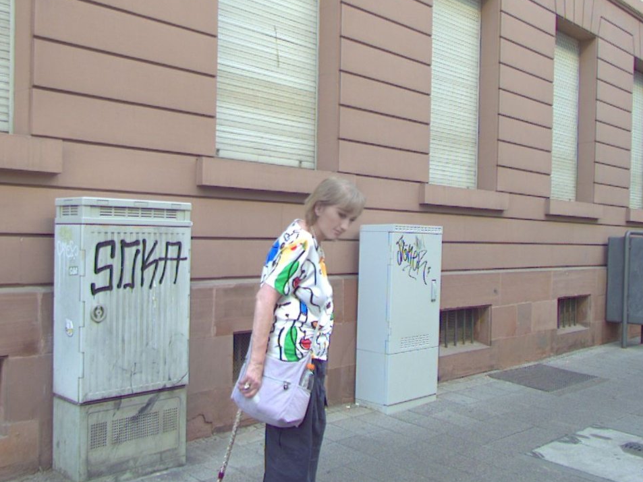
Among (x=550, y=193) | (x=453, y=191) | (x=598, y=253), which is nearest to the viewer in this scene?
(x=453, y=191)

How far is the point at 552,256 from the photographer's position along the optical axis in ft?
28.5

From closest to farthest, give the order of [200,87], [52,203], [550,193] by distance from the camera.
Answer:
[52,203]
[200,87]
[550,193]

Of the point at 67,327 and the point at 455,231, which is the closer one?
the point at 67,327

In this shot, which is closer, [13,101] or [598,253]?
[13,101]

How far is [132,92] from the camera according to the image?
4.02m

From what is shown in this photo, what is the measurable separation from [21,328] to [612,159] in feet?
29.1

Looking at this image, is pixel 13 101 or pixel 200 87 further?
pixel 200 87

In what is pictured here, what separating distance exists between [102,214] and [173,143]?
0.98 m

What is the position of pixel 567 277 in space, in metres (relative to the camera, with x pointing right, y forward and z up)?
(2.96, 8.93, -0.43)

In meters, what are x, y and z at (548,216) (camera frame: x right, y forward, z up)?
(2.62, 8.56, 0.27)

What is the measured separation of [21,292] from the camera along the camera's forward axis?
346 cm

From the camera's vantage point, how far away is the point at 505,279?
25.3 feet

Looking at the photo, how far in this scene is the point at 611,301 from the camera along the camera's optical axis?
10047 millimetres

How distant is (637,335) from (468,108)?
5.02 m

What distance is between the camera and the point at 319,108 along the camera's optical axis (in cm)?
573

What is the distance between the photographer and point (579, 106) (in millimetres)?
9818

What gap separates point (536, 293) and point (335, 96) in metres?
3.95

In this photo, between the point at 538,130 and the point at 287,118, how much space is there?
400cm

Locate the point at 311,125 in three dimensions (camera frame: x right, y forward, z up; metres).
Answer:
(-0.11, 5.69, 0.93)

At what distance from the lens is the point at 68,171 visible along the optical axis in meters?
3.71

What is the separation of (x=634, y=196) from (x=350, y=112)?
7388mm

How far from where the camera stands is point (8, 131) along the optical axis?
3.70 meters
